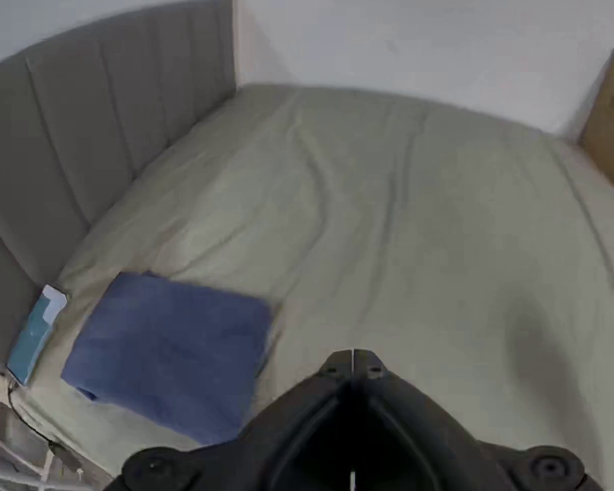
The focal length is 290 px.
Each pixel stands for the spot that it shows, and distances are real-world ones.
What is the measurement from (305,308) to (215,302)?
115 mm

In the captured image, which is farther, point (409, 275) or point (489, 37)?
point (489, 37)

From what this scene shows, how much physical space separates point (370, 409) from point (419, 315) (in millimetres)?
295

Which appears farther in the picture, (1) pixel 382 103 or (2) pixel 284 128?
(1) pixel 382 103

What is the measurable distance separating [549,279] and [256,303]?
46.6 cm

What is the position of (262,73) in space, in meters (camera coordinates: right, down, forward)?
(-0.193, -0.666, 0.990)

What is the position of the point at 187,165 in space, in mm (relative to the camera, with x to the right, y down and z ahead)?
(-271, -174, 597)

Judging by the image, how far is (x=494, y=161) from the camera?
62.0cm

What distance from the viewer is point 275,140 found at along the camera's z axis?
2.173ft

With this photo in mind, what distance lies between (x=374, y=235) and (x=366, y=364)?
1.174ft

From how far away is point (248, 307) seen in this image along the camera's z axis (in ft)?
1.163

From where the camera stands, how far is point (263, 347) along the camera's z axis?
1.047ft

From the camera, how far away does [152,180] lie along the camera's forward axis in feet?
1.859

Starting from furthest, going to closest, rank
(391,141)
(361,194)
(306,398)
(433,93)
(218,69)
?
(433,93), (218,69), (391,141), (361,194), (306,398)

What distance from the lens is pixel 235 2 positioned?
781mm

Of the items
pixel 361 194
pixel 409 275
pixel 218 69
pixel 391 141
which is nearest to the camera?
pixel 409 275

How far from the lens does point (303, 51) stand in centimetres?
90.4

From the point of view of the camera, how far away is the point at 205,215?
1.572 ft

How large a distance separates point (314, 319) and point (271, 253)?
12.3 cm

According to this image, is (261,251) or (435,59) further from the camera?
(435,59)

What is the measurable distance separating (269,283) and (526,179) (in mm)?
668

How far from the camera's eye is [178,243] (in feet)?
1.426

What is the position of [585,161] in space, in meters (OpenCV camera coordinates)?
(1.040, -0.316, 0.696)
